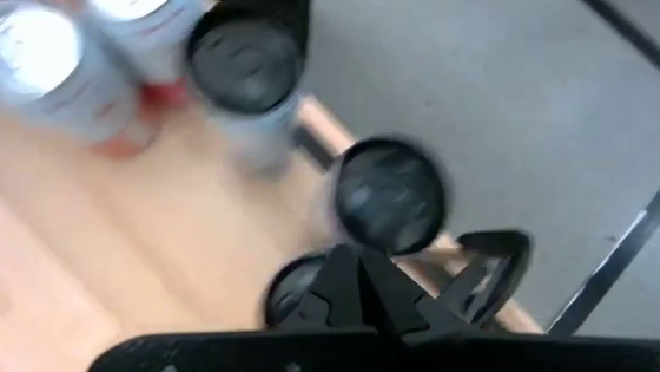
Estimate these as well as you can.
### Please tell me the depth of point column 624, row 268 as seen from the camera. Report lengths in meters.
1.245 meters

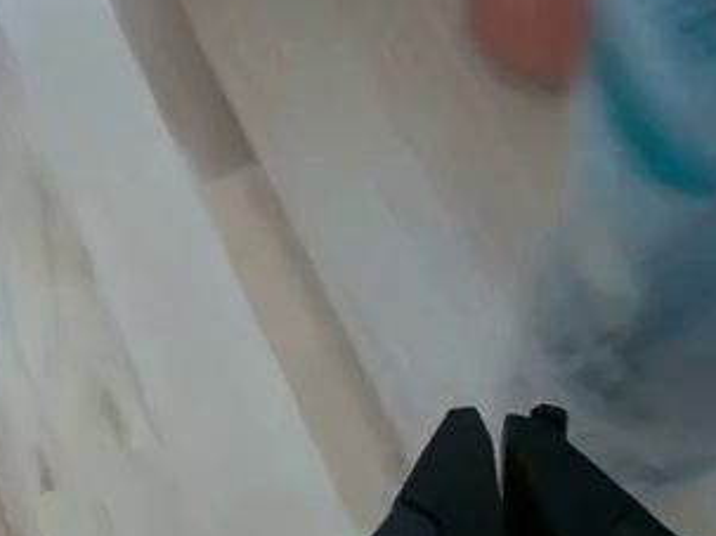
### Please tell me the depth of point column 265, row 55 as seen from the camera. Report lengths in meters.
0.243 meters

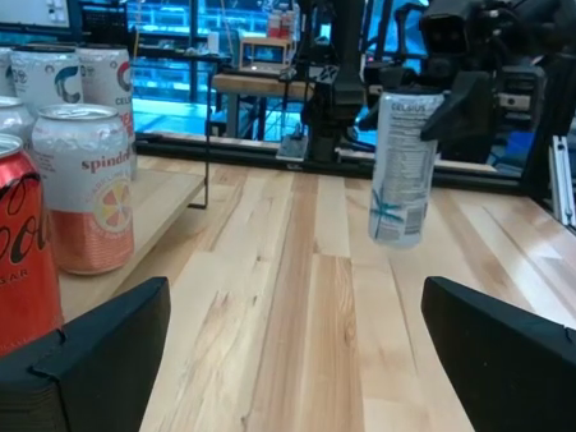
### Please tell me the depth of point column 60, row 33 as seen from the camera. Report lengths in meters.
3.665 meters

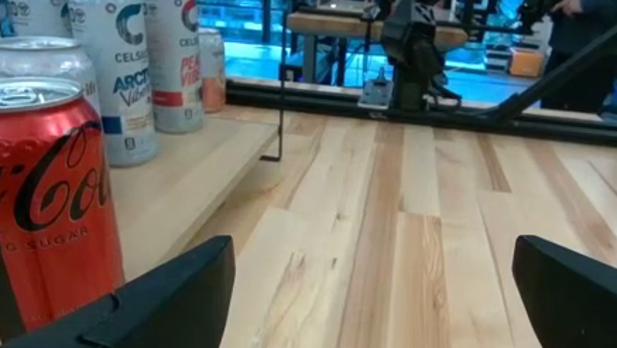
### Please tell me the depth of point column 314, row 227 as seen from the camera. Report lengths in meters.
0.441 meters

